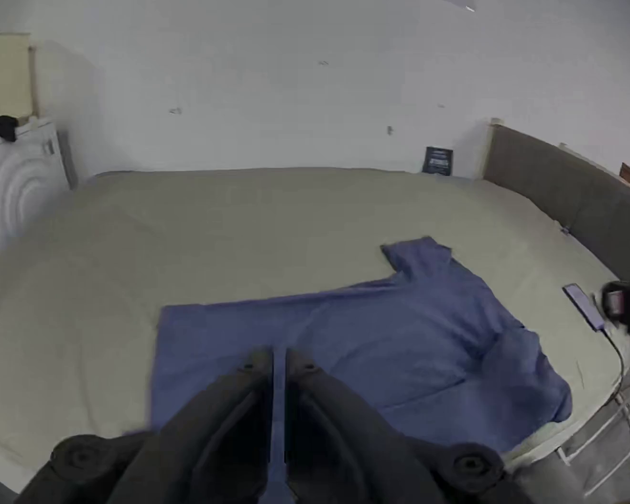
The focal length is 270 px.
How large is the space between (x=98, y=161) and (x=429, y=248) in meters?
1.451

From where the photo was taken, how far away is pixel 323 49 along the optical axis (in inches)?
36.46

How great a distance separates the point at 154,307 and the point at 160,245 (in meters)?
0.199

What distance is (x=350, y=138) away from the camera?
1162mm

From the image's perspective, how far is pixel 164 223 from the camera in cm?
63.6

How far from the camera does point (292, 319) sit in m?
0.422

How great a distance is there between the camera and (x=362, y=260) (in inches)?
22.74

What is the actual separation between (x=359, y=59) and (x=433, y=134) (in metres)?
0.521

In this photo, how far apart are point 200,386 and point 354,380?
0.675 feet

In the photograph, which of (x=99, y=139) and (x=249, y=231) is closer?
(x=249, y=231)

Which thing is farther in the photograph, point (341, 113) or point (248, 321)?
point (341, 113)

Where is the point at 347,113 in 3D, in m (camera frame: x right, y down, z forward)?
(0.157, -0.608, 1.098)

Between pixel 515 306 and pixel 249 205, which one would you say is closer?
pixel 515 306

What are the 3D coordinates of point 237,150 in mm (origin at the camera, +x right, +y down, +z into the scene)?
(-336, -450, 1109)

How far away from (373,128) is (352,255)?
2.694ft

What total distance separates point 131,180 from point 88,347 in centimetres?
85.1

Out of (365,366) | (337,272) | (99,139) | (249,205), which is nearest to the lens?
(365,366)

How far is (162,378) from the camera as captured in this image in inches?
12.02

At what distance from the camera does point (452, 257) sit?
0.619 metres

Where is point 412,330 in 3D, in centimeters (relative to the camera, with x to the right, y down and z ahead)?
(16.1, 12.9, 42.0)

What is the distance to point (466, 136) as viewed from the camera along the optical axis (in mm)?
1227

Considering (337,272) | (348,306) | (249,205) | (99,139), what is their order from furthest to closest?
(99,139) → (249,205) → (337,272) → (348,306)

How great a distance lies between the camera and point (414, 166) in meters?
1.279
